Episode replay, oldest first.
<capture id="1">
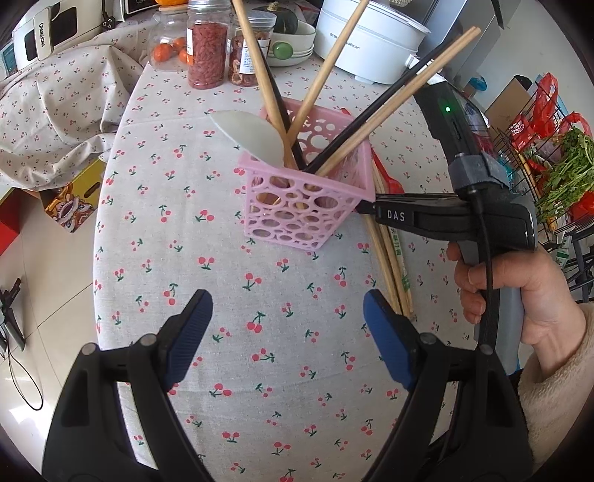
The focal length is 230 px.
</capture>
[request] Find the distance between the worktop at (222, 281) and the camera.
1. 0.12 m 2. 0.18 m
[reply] 2.
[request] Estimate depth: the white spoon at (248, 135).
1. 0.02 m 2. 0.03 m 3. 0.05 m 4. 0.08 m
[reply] 4.
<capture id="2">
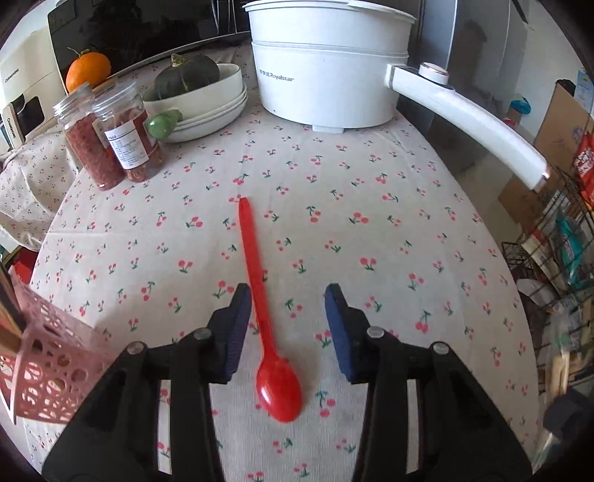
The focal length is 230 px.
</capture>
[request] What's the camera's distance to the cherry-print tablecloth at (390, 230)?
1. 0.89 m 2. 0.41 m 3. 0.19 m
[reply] 3.
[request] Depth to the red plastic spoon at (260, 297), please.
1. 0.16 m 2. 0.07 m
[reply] 1.
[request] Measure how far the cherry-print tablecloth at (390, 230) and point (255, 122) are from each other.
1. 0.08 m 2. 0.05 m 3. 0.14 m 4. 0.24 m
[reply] 4.
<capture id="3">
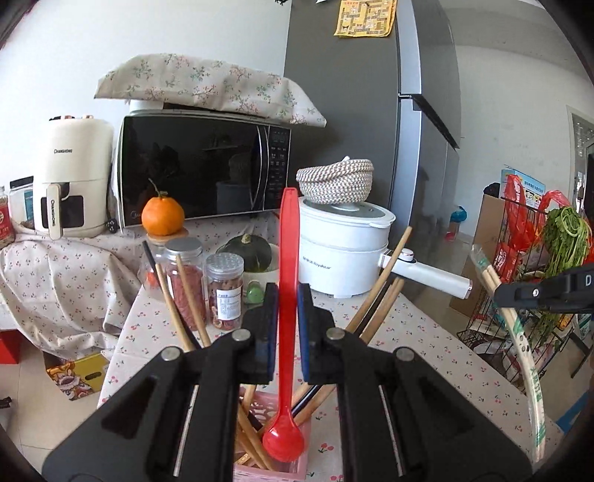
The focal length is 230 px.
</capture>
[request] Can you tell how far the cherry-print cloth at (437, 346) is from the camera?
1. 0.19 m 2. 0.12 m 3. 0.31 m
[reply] 3.
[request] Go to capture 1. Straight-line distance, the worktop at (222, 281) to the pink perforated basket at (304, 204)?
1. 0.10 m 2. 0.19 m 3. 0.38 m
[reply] 1.
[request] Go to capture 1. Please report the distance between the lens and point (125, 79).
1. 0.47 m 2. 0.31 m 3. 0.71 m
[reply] 2.
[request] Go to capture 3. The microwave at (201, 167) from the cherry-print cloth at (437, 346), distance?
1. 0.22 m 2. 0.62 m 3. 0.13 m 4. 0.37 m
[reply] 2.
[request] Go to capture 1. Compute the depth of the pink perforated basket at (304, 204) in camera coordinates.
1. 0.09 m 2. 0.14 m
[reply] 2.
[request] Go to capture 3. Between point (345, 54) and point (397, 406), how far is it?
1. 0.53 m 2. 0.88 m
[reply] 2.
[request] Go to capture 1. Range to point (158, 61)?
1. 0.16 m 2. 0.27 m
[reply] 2.
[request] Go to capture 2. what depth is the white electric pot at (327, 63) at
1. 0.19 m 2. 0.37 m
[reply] 1.
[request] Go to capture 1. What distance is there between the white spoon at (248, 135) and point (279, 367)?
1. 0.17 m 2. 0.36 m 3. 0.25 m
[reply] 1.
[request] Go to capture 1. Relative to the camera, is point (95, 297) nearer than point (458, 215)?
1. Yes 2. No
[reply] 2.
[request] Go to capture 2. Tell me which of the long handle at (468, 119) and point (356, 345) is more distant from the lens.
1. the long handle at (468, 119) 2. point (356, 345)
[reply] 1.
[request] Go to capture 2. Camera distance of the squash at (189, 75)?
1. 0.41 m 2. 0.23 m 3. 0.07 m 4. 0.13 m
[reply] 2.
